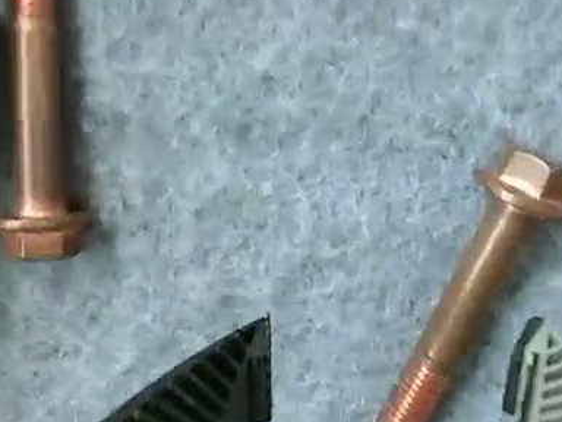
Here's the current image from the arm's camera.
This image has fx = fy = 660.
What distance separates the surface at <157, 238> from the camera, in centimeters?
14.0 cm.

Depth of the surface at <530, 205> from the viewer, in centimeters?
12.3 cm.

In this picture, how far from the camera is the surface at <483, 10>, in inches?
4.9 in.

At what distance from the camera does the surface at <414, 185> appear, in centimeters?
13.3 cm.

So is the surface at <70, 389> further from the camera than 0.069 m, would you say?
Yes.

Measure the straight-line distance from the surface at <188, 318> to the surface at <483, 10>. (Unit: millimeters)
85 mm.

